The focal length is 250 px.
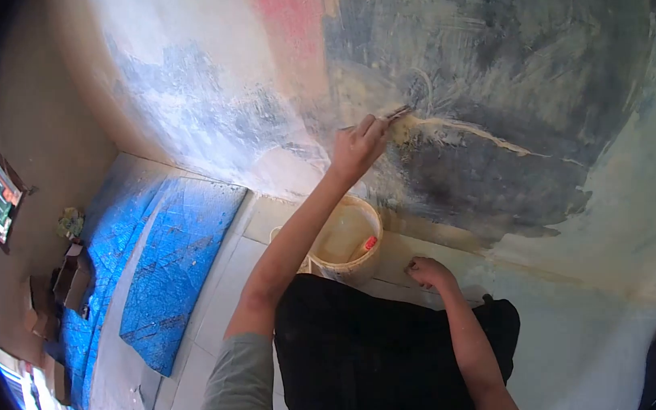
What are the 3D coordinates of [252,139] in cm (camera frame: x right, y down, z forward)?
(-20.3, -17.3, 62.4)

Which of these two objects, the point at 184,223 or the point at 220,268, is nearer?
the point at 220,268

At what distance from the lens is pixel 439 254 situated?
0.68 meters

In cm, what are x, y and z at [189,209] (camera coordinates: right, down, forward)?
(-55.8, 1.6, 88.1)

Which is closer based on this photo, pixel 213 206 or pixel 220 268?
pixel 220 268

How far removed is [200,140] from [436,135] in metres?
0.72

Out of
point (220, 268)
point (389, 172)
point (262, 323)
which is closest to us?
point (262, 323)

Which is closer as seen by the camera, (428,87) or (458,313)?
(428,87)

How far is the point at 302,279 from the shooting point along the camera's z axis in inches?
21.03

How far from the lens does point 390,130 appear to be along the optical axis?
413mm

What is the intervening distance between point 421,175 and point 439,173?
0.04m

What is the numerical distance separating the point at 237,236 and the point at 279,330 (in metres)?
0.41

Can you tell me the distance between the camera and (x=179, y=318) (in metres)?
0.64

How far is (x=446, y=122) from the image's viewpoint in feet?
1.16

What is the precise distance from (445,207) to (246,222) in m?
0.63

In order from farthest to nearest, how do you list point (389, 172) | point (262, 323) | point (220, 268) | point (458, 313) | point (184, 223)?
point (184, 223) > point (220, 268) > point (389, 172) > point (458, 313) > point (262, 323)

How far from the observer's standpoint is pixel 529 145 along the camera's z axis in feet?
0.98

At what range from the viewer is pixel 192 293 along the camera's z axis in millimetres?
682

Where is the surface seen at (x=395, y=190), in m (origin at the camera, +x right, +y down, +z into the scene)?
(0.155, -0.034, 0.558)

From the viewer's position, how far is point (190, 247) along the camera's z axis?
781mm

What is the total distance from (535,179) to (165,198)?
4.146ft

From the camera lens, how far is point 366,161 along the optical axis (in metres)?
0.39

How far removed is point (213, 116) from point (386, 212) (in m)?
0.54
